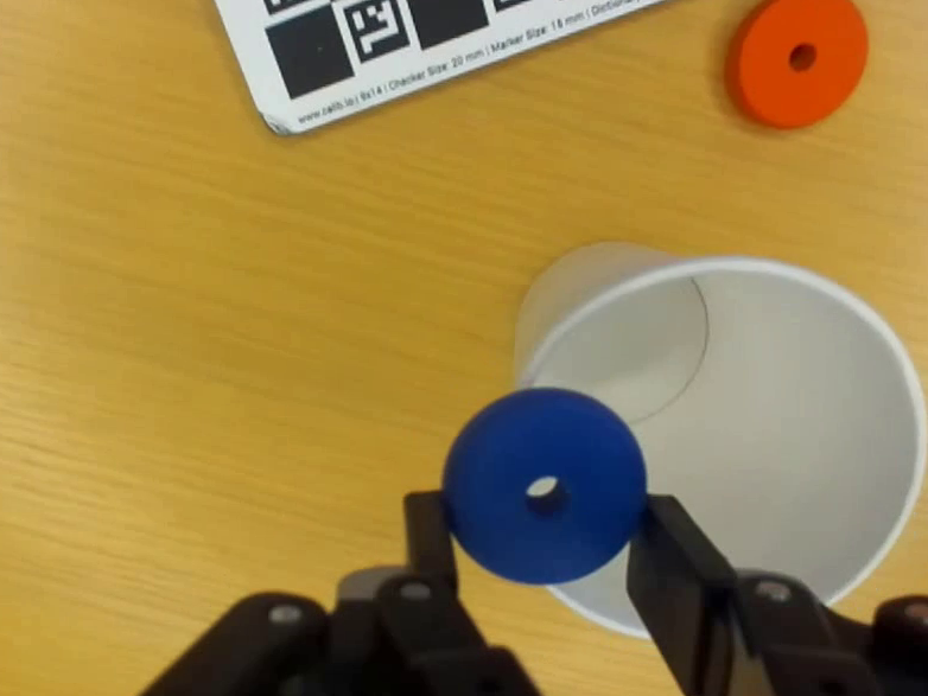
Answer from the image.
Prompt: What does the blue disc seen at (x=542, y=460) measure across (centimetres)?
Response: 3.7

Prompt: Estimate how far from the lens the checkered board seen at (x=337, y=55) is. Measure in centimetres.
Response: 24.9

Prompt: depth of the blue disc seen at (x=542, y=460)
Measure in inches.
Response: 6.2

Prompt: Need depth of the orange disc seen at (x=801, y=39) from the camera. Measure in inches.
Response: 9.4

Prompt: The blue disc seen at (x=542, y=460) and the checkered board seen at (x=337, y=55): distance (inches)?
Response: 5.9

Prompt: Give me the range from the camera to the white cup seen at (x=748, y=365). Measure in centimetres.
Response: 26.5

